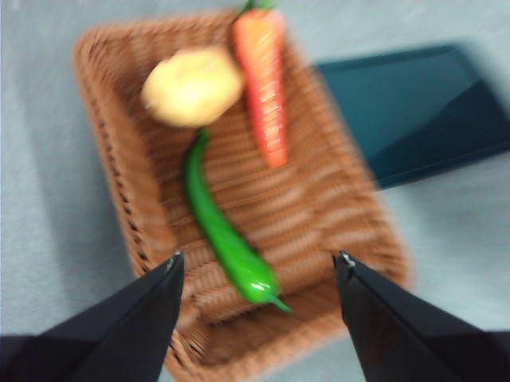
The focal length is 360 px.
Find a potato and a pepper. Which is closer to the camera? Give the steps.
Potato: at (195, 85), depth ≈ 30.0 cm
Pepper: at (253, 278), depth ≈ 27.2 cm
Compare the depths: 27.2 < 30.0
Answer: pepper
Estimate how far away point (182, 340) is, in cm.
23.3
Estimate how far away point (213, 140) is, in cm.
34.6
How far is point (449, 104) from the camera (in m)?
0.44
